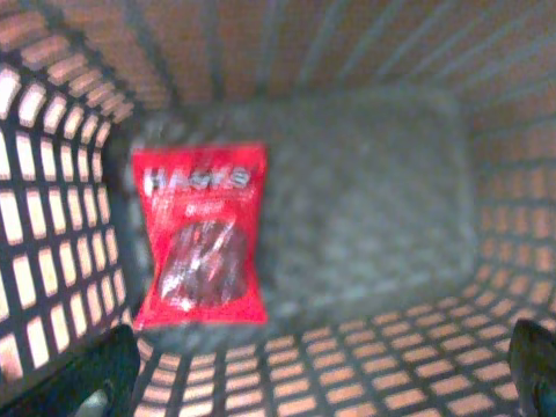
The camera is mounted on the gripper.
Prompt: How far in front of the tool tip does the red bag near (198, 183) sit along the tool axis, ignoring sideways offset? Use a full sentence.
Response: The remaining forward travel before the fingers are even with the red bag is 22.8 centimetres.

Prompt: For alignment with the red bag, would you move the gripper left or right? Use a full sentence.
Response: To reach the red bag, the hand has to go left.

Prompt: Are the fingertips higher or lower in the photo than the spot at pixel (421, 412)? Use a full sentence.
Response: In the photo, the fingertips appear higher than the spot at pixel (421, 412).

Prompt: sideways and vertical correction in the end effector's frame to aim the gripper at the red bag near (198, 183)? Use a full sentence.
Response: The sideways and vertical offset from the gripper's axis to the red bag near (198, 183) is 11.0 centimetres left and 5.0 centimetres down.

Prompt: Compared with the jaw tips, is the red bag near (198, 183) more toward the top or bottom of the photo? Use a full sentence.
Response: The red bag near (198, 183) is nearer the top of the photo than the jaw tips.

